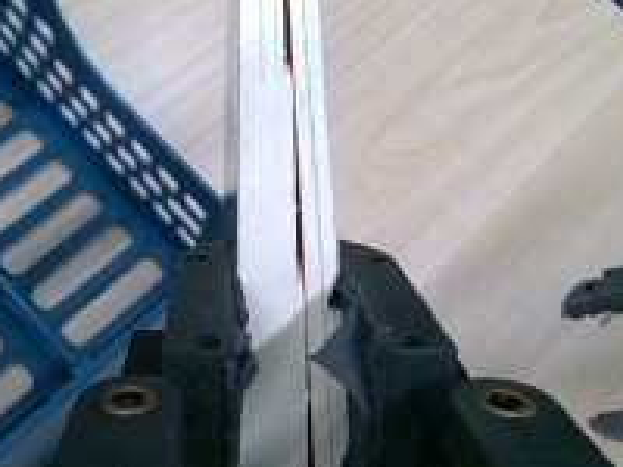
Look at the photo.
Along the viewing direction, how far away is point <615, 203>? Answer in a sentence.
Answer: From where the picture was taken, point <615, 203> is about 42.4 cm away.
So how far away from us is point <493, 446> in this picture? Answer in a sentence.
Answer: In this image, the depth of point <493, 446> is roughly 6.7 cm.
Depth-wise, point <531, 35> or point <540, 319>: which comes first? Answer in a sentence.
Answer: Of point <531, 35> and point <540, 319>, nearest the camera position is point <540, 319>.
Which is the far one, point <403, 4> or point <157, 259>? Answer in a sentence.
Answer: Of the pair point <403, 4> and point <157, 259>, the one farther out is point <403, 4>.
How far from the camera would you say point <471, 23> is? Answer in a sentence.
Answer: From the lens, point <471, 23> is about 45.0 cm away.
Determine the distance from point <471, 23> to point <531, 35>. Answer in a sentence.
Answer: The segment joining point <471, 23> and point <531, 35> has a length of 3.9 cm.
